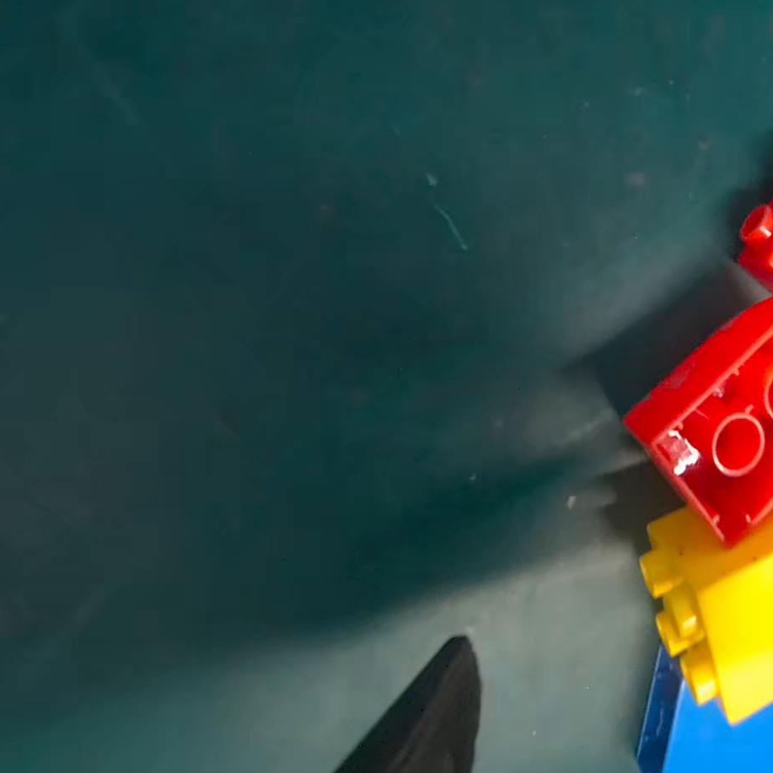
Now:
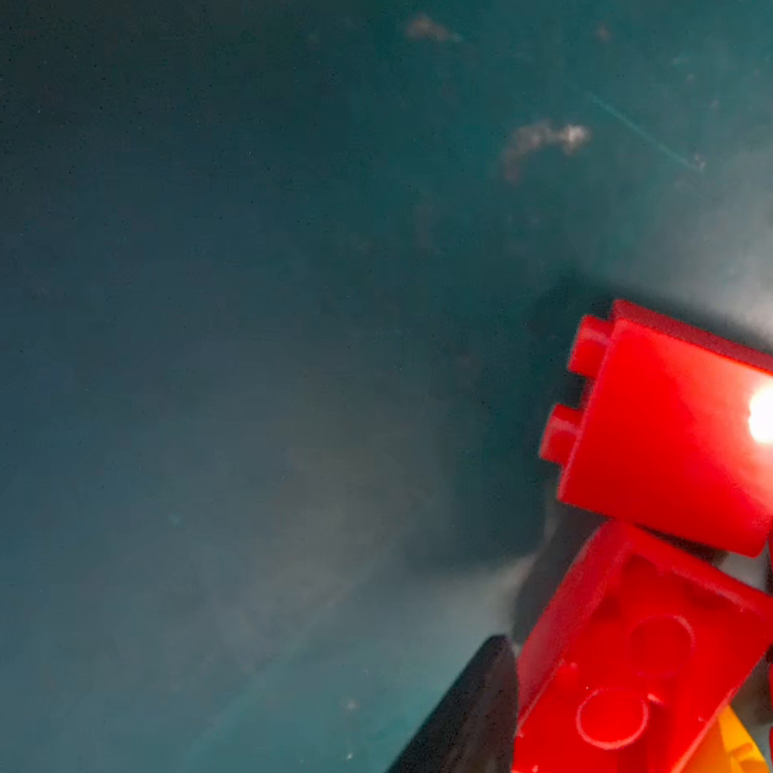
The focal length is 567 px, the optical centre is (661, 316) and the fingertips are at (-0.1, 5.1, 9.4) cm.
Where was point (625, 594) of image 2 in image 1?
out of view
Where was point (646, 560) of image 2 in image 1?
out of view
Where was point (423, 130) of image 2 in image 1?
out of view
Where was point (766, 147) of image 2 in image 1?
out of view
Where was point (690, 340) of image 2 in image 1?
out of view
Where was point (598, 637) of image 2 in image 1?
[751, 369]
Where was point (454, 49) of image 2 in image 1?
out of view
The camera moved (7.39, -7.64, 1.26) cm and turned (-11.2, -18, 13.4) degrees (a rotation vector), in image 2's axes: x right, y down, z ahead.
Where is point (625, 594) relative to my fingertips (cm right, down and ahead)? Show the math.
In image 1: out of view, so can't triangulate
Depth ≈ 9.7 cm
Right of the camera ≈ -0.6 cm
Down from the camera ≈ 4.4 cm
Offset = (right, down, depth) - fingertips = (-0.6, 4.4, 9.7) - (-0.1, 5.1, 9.4) = (-0.5, -0.7, 0.3) cm
Between the fingers? maybe
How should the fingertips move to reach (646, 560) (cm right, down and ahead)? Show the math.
In image 1: out of view, so can't triangulate
Depth ≈ 9.7 cm
Right of the camera ≈ -0.3 cm
Down from the camera ≈ 3.9 cm
Offset = (right, down, depth) - fingertips = (-0.3, 3.9, 9.7) - (-0.1, 5.1, 9.4) = (-0.2, -1.2, 0.3) cm
Between the fingers? maybe
